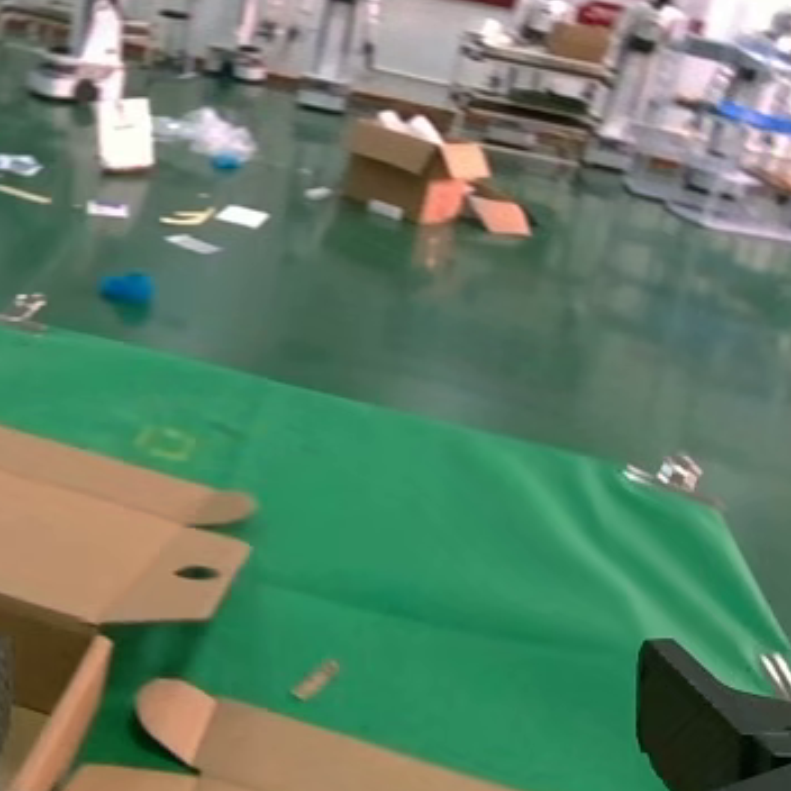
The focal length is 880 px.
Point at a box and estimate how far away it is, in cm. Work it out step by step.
Location: (405, 174)
Endpoints: (349, 162), (467, 188)
Apparent size = sqrt((467 - 349)**2 + (188 - 162)**2) = 121 px
Actual size ~ 62.0 cm
Depth = focal length * actual size / apparent size = 880 * 62.0 / 121 = 450.9 cm
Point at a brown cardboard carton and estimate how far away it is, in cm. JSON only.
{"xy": [259, 760], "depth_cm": 40.4}
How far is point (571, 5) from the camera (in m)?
6.720
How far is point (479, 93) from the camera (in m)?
6.761
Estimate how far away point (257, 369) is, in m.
2.565
